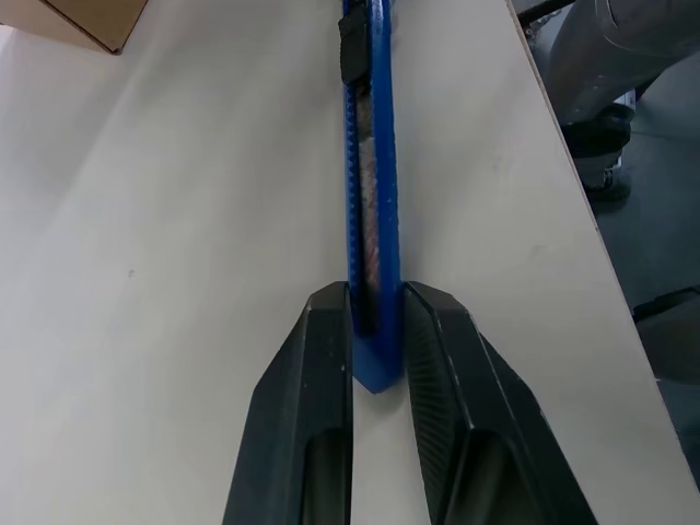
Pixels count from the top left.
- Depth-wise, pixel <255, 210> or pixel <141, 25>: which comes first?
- Pixel <255, 210>
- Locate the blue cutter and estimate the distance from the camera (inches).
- <369, 186>, 4.0 inches
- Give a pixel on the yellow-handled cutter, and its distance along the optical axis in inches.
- No yellow-handled cutter in view
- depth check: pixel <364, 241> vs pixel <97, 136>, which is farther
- Pixel <97, 136>
